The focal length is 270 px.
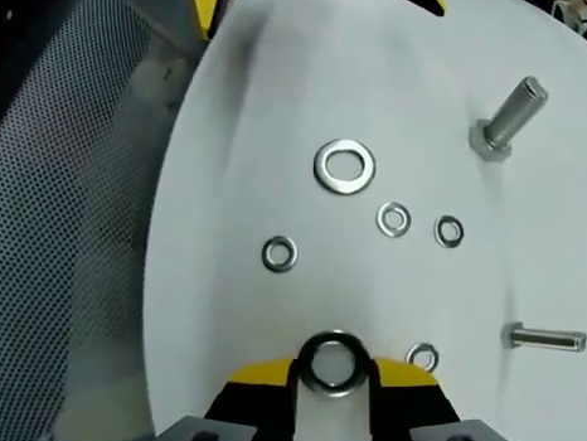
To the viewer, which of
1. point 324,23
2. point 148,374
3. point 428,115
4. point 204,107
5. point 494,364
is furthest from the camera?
point 324,23

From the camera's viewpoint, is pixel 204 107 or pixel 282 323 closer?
pixel 282 323

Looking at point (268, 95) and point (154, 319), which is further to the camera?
point (268, 95)

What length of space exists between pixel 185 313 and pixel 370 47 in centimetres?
23.9

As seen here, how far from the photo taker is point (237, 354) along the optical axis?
128 millimetres

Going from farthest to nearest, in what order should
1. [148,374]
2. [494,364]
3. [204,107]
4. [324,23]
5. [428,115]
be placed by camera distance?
1. [324,23]
2. [204,107]
3. [428,115]
4. [148,374]
5. [494,364]

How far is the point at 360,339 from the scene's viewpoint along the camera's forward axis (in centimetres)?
12.2

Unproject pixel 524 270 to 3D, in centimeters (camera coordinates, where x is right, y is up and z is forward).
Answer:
(14.4, -2.8, 11.9)

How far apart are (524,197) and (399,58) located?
14.4cm

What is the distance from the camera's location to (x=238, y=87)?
18.3 cm

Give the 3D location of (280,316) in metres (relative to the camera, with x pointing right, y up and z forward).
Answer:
(-0.007, -0.049, 0.132)

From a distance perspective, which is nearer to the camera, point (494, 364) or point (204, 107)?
point (494, 364)

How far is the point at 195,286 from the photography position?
0.466 feet

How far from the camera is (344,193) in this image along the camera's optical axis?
0.15 metres

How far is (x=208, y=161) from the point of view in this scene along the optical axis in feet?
0.54

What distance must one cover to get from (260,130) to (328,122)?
0.04 meters

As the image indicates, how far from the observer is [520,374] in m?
0.10

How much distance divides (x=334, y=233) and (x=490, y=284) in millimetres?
98

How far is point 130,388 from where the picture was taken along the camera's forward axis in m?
0.13

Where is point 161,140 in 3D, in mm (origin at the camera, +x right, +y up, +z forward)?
(-110, 67, 196)

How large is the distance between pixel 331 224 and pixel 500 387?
14.6cm

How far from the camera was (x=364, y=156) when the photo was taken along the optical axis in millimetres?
152

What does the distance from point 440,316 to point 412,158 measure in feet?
0.31
